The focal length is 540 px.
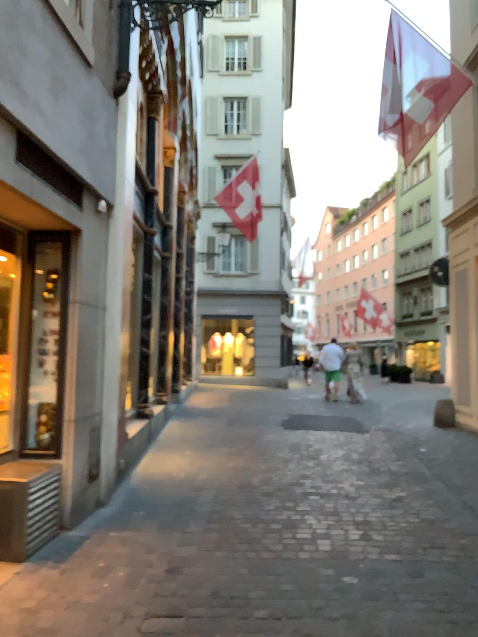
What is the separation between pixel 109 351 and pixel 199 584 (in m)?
2.09

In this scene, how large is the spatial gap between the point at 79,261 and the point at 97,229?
308 millimetres

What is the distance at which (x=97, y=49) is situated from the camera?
13.8 ft

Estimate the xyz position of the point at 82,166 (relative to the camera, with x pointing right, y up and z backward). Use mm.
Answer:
(-1150, 1070, -3969)

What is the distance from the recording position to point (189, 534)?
12.4 ft

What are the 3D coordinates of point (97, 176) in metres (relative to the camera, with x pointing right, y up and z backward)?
(-1.13, 1.09, -4.33)

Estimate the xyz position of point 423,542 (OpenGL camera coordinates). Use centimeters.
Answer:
(125, -156, -364)

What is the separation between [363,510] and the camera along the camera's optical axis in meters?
4.32

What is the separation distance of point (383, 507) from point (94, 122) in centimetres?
388

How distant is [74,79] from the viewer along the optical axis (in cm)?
377

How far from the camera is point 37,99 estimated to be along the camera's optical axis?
10.4ft

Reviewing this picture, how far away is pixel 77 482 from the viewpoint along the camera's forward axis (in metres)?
4.06

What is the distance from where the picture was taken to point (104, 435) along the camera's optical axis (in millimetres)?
4500

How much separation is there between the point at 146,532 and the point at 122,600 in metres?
0.99

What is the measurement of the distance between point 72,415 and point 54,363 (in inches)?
16.5

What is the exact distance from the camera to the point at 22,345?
399cm

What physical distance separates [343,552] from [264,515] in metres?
0.89

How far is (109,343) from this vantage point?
447 cm
